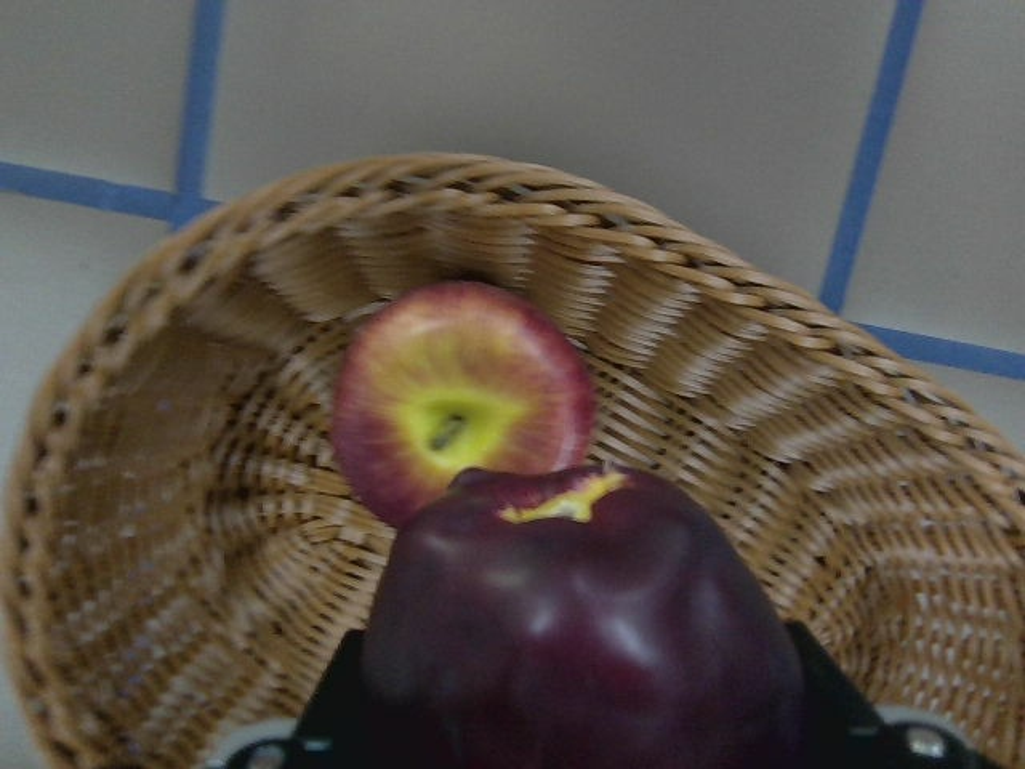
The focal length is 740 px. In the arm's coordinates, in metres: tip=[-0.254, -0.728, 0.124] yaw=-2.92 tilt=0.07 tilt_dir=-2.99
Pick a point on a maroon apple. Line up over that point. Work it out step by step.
Maroon apple: at (586, 641)
Where the gripper would land: (570, 652)
Offset right in the image ≈ -0.001 m
Offset up in the image ≈ 0.015 m
Image right, in the arm's axes = (cos(yaw), sin(yaw)) = (cos(-2.92), sin(-2.92)) = (-0.976, -0.220)
Image up, in the arm's axes = (-sin(yaw), cos(yaw)) = (0.220, -0.976)
Move = offset right × image right + offset up × image up = -0.001 × (-0.976, -0.220) + 0.015 × (0.220, -0.976) = (0.004, -0.014) m
Target = tip + move = (-0.254, -0.728) + (0.004, -0.014) = (-0.250, -0.742) m
Length of the move = √(0.004² + (-0.014)²) = 0.015 m
Lined up before moving (within 0.02 m)? 0.015 < 0.02, so yes
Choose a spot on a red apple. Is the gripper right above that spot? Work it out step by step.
Red apple: at (460, 401)
Where the gripper would land: (570, 652)
Offset right in the image ≈ -0.023 m
Offset up in the image ≈ 0.049 m
Image right, in the arm's axes = (cos(yaw), sin(yaw)) = (cos(-2.92), sin(-2.92)) = (-0.976, -0.220)
Image up, in the arm's axes = (-sin(yaw), cos(yaw)) = (0.220, -0.976)
Move = offset right × image right + offset up × image up = -0.023 × (-0.976, -0.220) + 0.049 × (0.220, -0.976) = (0.033, -0.043) m
Target = tip + move = (-0.254, -0.728) + (0.033, -0.043) = (-0.221, -0.771) m
Length of the move = √(0.033² + (-0.043)²) = 0.054 m
Lined up (within 0.02 m)? 0.054 ≥ 0.02, so no
